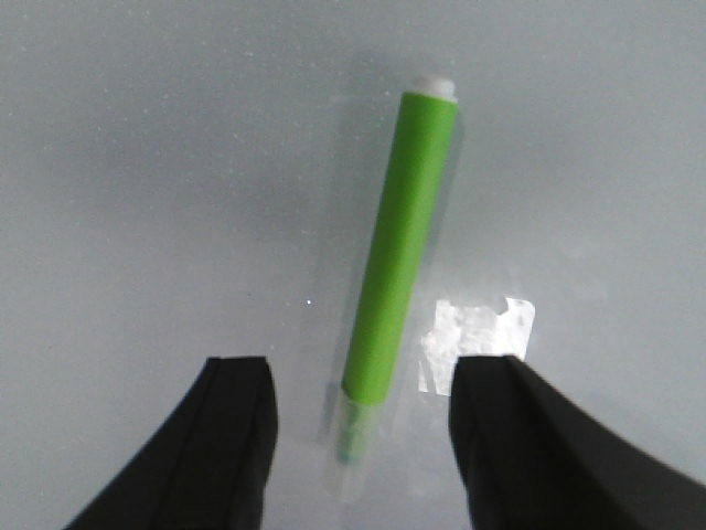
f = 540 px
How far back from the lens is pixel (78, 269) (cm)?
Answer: ~17.7 cm
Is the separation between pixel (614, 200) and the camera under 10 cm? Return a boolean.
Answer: false
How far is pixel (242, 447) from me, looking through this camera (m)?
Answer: ~0.083 m
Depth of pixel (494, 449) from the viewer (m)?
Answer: ~0.082 m
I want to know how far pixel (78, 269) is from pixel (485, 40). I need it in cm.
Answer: ~14.3 cm
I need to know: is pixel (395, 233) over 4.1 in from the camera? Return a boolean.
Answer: true
